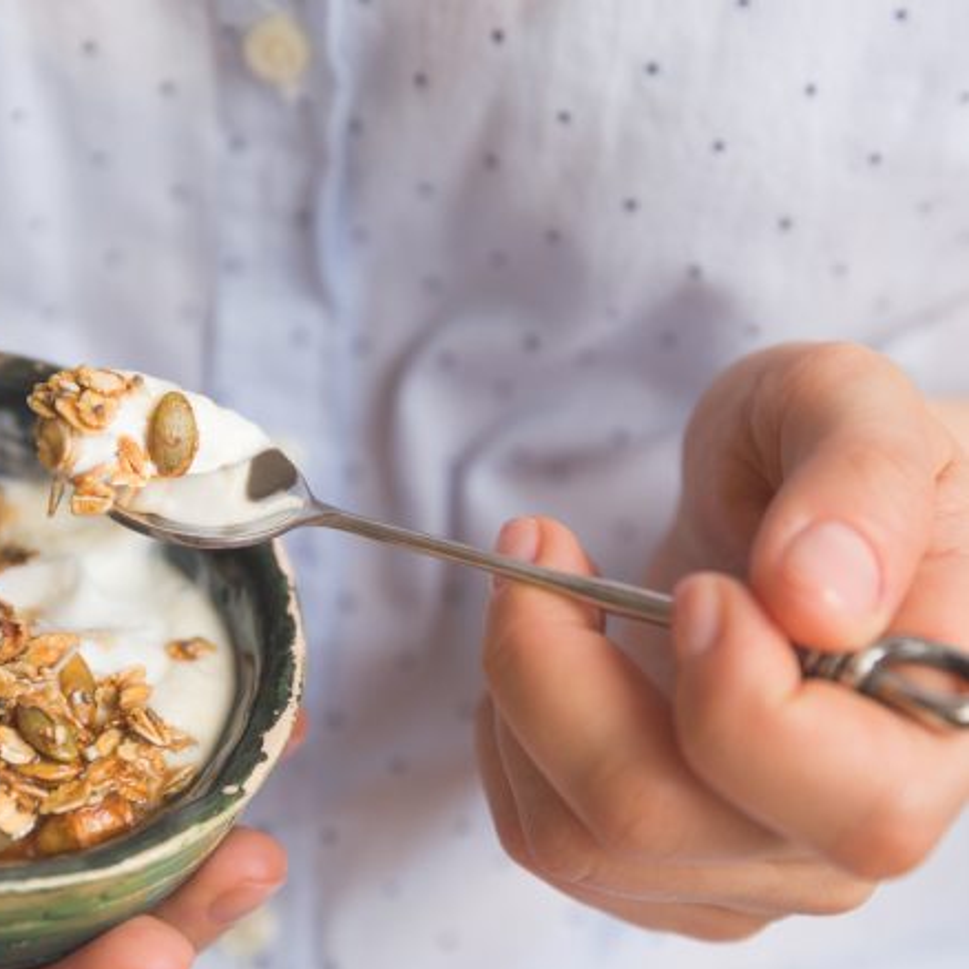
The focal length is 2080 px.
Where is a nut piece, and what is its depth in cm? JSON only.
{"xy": [85, 826], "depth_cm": 32.4}
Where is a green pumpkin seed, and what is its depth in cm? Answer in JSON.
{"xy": [173, 434], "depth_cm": 33.9}
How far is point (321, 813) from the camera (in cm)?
45.3
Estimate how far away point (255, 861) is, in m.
0.351
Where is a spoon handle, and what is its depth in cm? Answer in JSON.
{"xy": [514, 567], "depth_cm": 33.6}
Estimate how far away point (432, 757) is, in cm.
45.0
